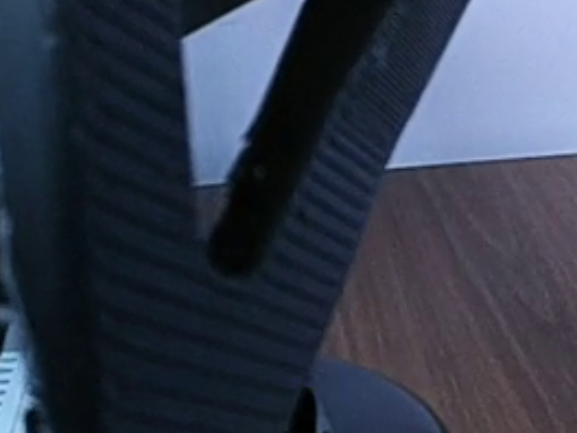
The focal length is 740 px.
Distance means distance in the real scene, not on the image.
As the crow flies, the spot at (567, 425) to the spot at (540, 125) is 419 mm.
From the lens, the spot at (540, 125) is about 760 mm away.
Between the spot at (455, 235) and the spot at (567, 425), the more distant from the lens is the spot at (455, 235).
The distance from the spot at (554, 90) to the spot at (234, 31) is 338 mm.
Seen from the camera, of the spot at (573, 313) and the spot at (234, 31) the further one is the spot at (234, 31).
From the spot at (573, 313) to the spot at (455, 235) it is 132 mm.
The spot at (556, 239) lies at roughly 589 mm from the camera.
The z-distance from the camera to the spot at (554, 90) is 744 mm.
